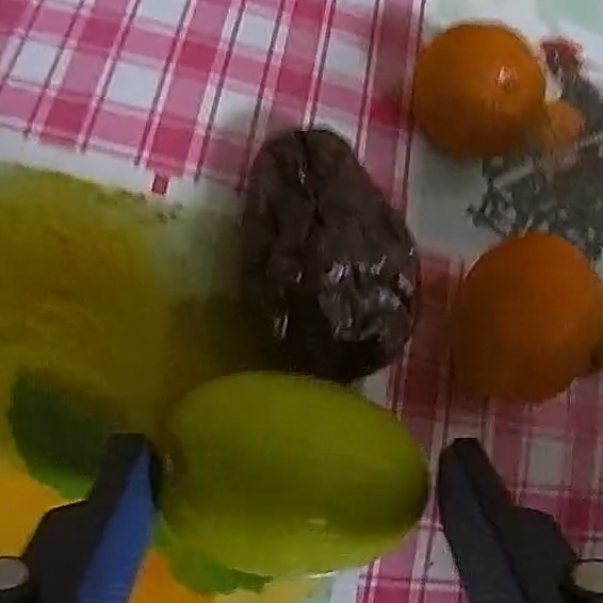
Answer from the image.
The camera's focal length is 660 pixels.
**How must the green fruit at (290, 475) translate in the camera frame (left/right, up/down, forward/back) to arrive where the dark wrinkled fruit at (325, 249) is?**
right by 7 millimetres, then up by 38 millimetres, then forward by 20 millimetres

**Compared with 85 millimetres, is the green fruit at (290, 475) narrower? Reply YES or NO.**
YES

